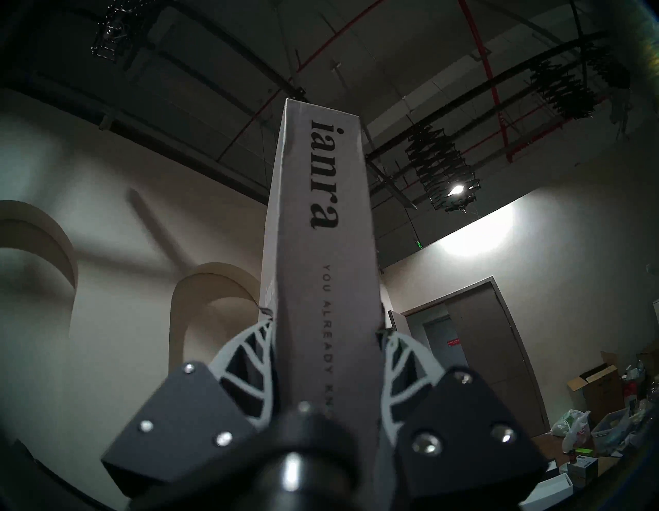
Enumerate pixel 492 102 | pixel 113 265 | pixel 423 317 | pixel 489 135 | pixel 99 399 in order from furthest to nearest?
1. pixel 423 317
2. pixel 489 135
3. pixel 492 102
4. pixel 113 265
5. pixel 99 399

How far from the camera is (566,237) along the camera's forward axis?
2.770m

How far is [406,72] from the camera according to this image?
3300 mm

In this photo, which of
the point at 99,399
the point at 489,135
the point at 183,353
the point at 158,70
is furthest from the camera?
the point at 489,135

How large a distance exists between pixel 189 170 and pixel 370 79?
2.932 m

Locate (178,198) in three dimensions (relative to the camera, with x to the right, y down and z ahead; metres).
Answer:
(-1.064, -0.418, 1.720)

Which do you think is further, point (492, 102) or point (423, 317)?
point (423, 317)

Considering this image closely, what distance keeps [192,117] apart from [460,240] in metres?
4.289

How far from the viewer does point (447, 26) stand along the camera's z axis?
2.674m

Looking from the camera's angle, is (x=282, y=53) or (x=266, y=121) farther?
(x=266, y=121)

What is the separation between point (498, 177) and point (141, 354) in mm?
6195

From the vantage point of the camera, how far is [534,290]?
114.61 inches

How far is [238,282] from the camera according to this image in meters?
1.997

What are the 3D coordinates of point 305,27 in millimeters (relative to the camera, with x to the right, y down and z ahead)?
(-241, -2716, 2572)

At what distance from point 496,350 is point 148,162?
14.012 feet

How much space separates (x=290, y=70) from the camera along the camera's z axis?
117.13 inches

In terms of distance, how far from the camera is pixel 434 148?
66.16 inches

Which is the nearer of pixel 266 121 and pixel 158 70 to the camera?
pixel 158 70

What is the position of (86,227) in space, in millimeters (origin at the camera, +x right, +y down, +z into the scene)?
(-1292, -159, 1143)

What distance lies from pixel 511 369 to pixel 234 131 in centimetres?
507.1

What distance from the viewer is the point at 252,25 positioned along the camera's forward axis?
7.979ft

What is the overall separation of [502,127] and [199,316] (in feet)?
18.958

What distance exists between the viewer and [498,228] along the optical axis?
11.084ft
